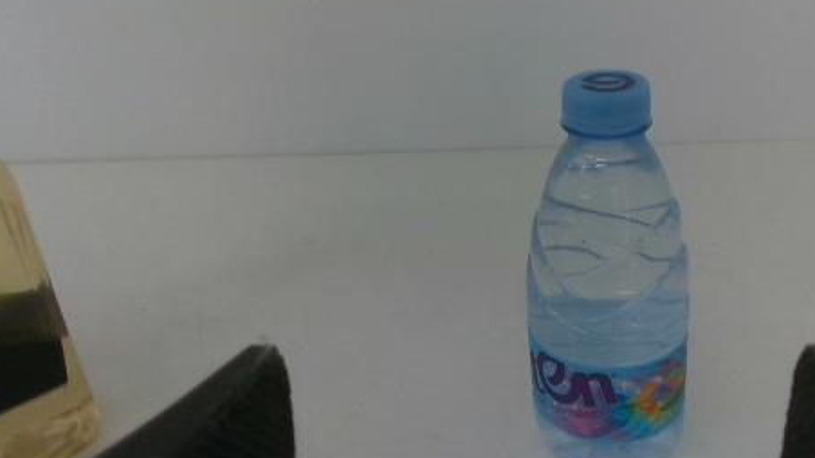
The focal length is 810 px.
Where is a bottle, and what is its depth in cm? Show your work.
Position in the image: (610, 253)
Endpoints: (527, 273), (686, 273)
Span in the image = 686 − 527 = 159 px
Real span ≈ 6.0 cm
Depth = focal length × real span / span in the image = 810 × 6.0 / 159 = 30.6 cm
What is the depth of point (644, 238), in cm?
29.6
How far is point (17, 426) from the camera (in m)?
0.330
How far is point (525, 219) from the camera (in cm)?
53.9
